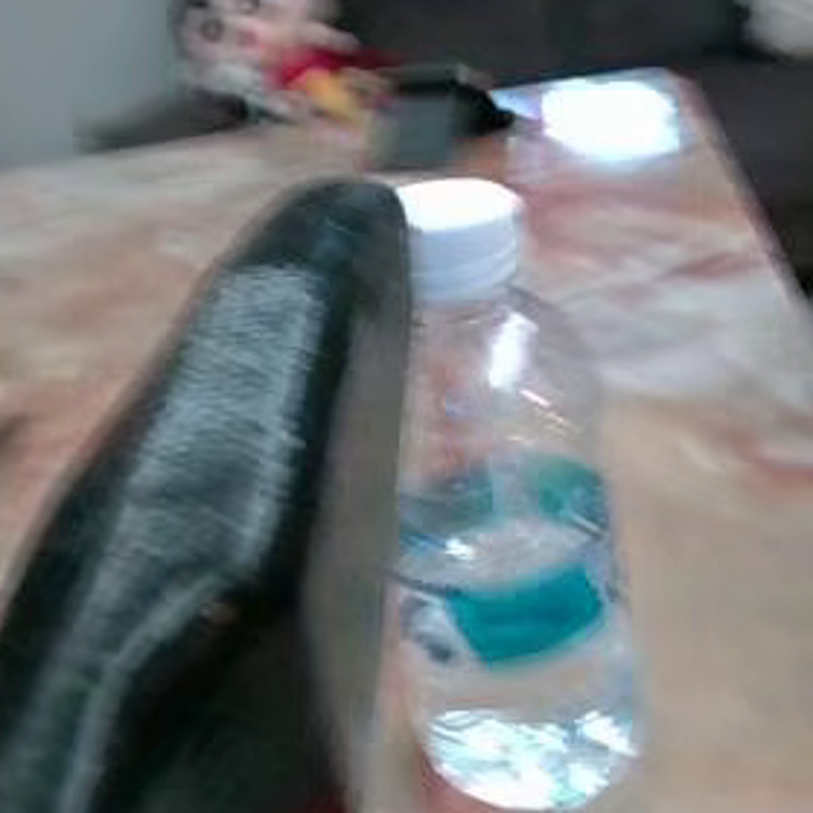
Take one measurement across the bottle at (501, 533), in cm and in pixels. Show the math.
Real span ~ 13.7 cm
Edges: (454, 181), (538, 808)
Span in pixels = sqrt((538 - 454)**2 + (808 - 181)**2) = 633 px
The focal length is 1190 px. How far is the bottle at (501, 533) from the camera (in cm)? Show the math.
Depth = focal length * real span / span in pixels = 1190 * 13.7 / 633 = 25.8 cm
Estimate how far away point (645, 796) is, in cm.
27.0
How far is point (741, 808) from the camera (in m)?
0.26
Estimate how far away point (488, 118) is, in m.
0.89
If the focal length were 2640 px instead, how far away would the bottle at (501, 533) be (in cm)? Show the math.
Depth = focal length * real span / span in pixels = 2640 * 13.7 / 633 = 57.1 cm
